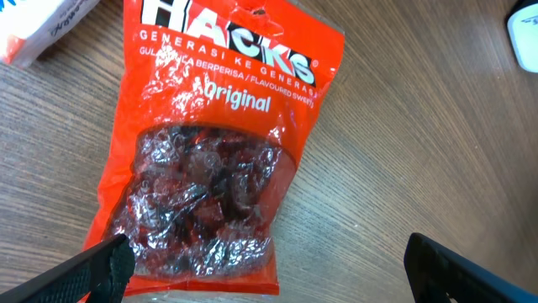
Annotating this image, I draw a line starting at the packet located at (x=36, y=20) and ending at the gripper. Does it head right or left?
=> Right.
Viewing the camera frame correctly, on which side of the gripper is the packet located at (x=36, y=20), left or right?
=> Left.
